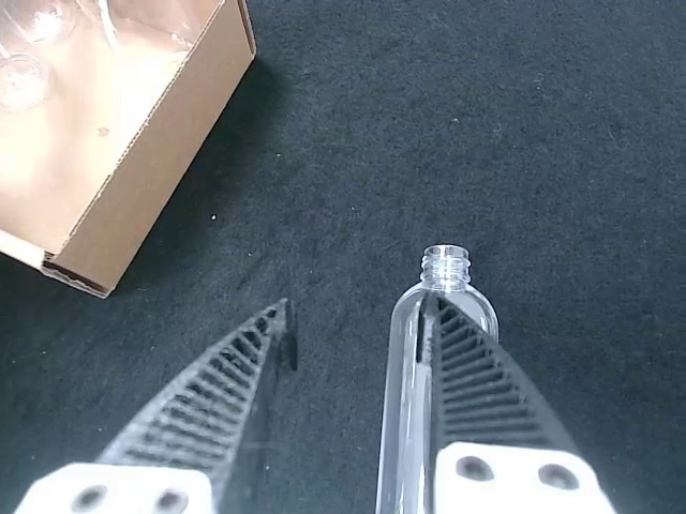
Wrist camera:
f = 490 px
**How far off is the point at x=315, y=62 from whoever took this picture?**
26.7 centimeters

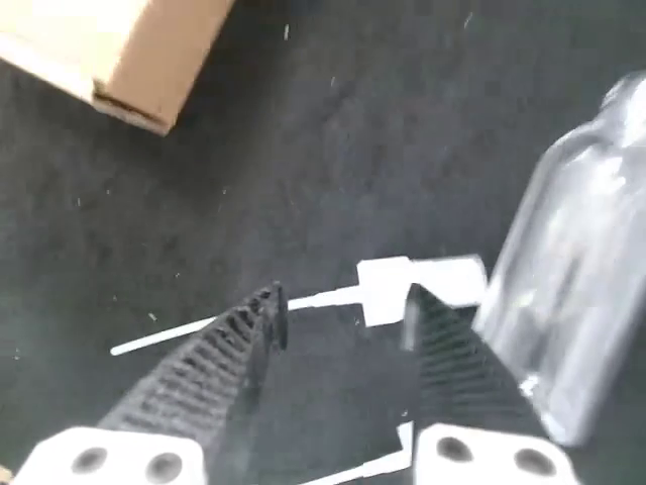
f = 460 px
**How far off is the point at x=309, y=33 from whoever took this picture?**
17.8 centimeters

